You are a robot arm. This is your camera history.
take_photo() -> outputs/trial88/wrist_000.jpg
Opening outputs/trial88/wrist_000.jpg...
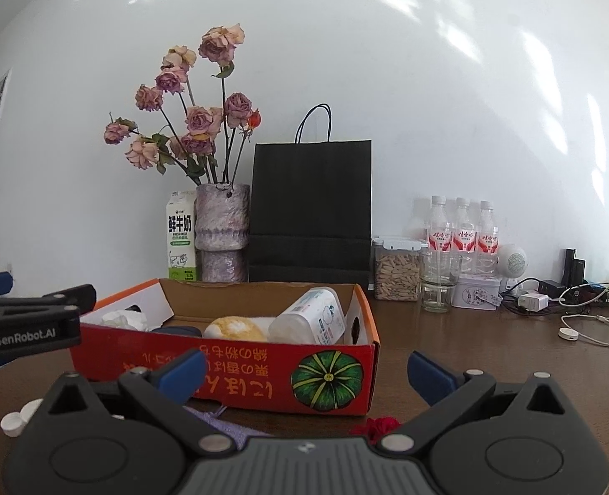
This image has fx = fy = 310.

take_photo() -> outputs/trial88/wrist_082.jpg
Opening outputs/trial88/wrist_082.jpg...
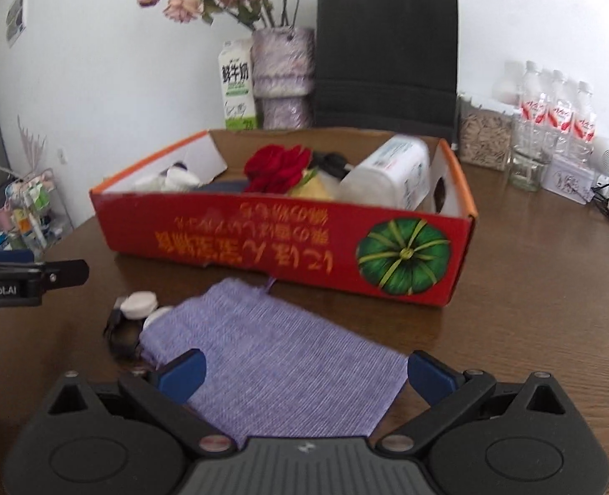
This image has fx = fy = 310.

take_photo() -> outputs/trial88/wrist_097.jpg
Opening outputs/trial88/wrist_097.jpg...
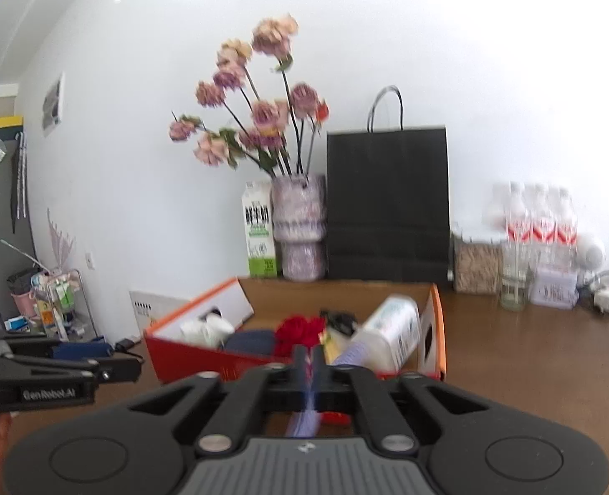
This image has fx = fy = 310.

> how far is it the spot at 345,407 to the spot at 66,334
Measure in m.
Roughly 1.925 m
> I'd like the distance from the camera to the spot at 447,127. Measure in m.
Roughly 0.610 m
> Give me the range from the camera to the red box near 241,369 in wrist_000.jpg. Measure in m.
Roughly 0.242 m
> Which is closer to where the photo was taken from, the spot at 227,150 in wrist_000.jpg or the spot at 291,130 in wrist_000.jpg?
The spot at 227,150 in wrist_000.jpg
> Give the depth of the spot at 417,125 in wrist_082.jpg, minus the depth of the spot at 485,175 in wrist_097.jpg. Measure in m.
-0.102 m
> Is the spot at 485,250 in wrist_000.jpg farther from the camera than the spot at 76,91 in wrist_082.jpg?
No
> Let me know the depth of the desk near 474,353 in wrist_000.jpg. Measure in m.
Roughly 0.366 m
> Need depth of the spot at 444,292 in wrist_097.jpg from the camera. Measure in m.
Roughly 0.582 m
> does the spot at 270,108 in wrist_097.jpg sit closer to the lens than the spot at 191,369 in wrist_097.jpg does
No
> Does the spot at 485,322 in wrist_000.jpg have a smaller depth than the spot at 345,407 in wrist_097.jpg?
No
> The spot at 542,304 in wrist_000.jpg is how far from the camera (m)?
Roughly 0.516 m
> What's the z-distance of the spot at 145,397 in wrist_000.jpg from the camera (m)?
Roughly 0.066 m
